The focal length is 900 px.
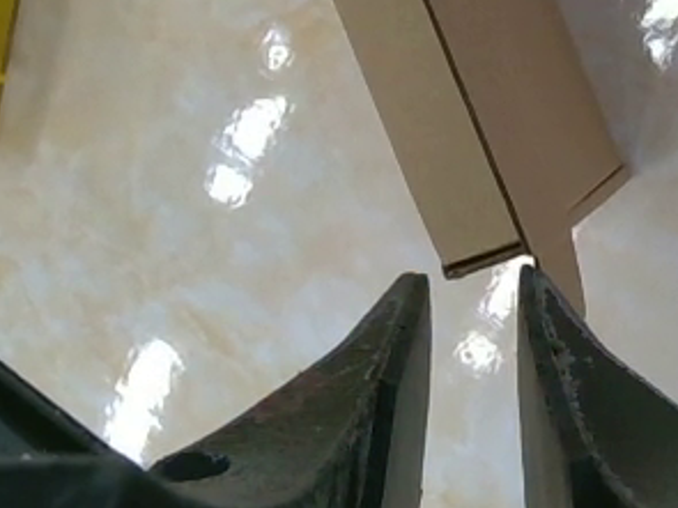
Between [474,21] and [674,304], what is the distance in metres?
0.109

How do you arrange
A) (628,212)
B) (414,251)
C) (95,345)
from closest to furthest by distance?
(628,212) → (414,251) → (95,345)

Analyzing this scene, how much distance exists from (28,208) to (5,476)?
0.332 metres

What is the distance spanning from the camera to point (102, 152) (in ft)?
1.086

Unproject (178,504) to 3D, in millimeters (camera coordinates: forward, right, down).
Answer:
(42, -7, 11)

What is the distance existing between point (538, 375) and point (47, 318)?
286 millimetres

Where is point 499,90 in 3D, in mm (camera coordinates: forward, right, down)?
(191, 35, -35)

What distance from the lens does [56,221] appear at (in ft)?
1.141

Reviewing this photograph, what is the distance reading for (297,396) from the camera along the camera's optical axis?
0.097 metres

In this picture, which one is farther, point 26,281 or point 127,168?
point 26,281

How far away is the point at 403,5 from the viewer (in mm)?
175

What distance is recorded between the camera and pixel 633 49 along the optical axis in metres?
0.236

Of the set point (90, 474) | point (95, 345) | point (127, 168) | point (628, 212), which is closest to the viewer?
point (90, 474)

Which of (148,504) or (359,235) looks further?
(359,235)

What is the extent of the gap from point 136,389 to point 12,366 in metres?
0.058

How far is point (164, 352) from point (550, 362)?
25.1 centimetres

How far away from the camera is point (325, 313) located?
11.92 inches

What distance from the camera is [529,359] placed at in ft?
0.401

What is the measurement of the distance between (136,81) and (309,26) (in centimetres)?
6.9

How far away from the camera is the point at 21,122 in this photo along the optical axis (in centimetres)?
34.5

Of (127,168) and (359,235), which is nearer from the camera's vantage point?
(359,235)

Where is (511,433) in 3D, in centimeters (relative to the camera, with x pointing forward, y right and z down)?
(28.1, 5.4, 5.5)

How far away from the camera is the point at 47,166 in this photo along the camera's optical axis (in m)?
0.344
